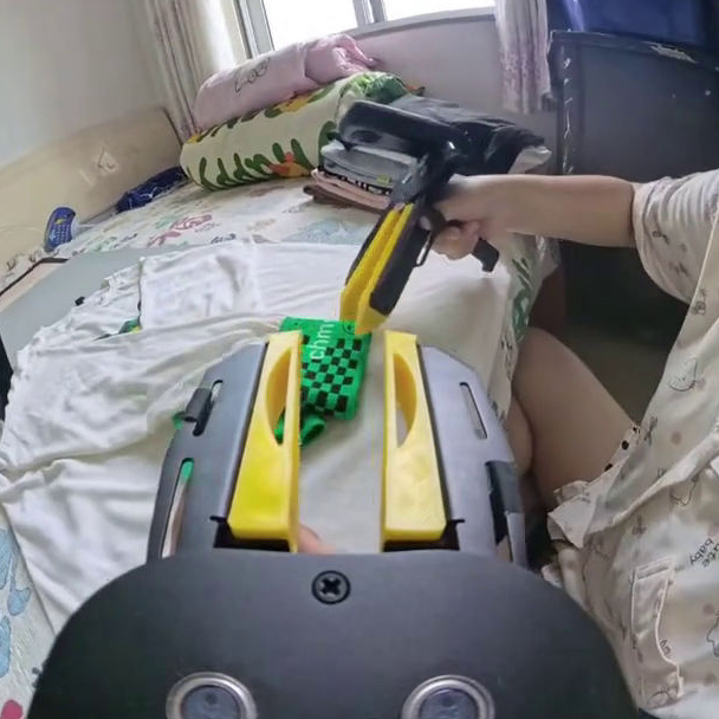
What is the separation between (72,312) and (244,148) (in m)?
1.63

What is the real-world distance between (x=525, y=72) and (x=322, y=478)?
2570mm

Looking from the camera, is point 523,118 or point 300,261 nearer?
point 300,261

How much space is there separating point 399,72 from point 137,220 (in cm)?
248.1

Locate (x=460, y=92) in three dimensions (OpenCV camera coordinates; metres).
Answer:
(0.805, -1.990, 1.930)

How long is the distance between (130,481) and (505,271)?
0.85m

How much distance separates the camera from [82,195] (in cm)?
264.8

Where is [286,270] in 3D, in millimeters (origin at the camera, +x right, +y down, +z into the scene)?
(-195, -238, 851)

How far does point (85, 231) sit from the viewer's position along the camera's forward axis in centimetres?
264.5

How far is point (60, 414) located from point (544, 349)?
1.39 m

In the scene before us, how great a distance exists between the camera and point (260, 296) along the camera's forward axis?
2.526ft

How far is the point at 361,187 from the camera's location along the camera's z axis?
1.16 meters

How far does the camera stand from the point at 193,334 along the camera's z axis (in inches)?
27.38

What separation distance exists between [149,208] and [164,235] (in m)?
1.54

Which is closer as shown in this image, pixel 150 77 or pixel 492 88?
pixel 492 88

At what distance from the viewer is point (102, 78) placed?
2.24 meters

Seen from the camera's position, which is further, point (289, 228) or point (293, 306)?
point (289, 228)

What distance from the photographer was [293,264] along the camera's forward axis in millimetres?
868

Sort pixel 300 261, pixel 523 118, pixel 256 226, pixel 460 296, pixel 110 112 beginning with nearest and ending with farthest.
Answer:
pixel 460 296, pixel 300 261, pixel 256 226, pixel 523 118, pixel 110 112

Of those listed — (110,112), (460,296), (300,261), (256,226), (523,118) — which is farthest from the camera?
(110,112)

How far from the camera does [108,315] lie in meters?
0.87

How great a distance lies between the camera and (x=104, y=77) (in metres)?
2.26

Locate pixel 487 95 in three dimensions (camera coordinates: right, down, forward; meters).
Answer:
(0.982, -1.903, 1.836)
